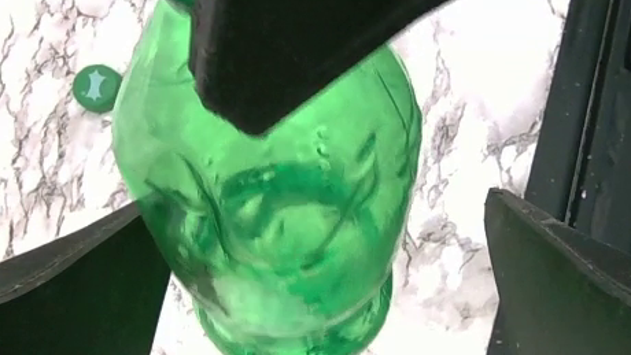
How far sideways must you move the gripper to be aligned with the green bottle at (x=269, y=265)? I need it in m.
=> left: 0.010 m
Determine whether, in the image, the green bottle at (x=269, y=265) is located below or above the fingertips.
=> below
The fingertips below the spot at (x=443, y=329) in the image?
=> no
